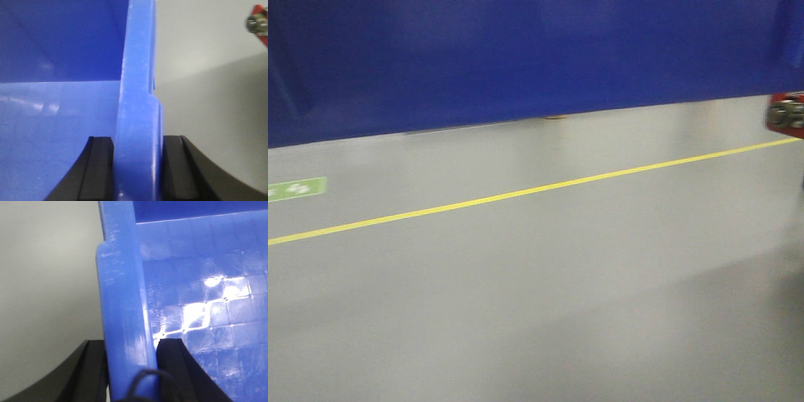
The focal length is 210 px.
> For this image, determine the depth of the spot at pixel (x=130, y=151). Report lengths in inches.
The camera depth at the spot at pixel (x=130, y=151) is 3.8 inches.
> Hey, which is nearer the camera, the spot at pixel (x=70, y=28) or the spot at pixel (x=10, y=53)?
Between the spot at pixel (x=70, y=28) and the spot at pixel (x=10, y=53), the one that comes first in depth is the spot at pixel (x=70, y=28).
> What's the camera depth reading for the spot at pixel (x=96, y=32) (inches)?
From where the picture was taken, the spot at pixel (x=96, y=32) is about 8.7 inches away.
> If I'm looking through this camera, how far away is the spot at pixel (x=132, y=58) (inches)?
The depth of the spot at pixel (x=132, y=58) is 4.6 inches.
> Give me the range from the camera to the spot at pixel (x=42, y=177). Report lengths in inches.
As far as I can tell, the spot at pixel (x=42, y=177) is 10.2 inches from the camera.
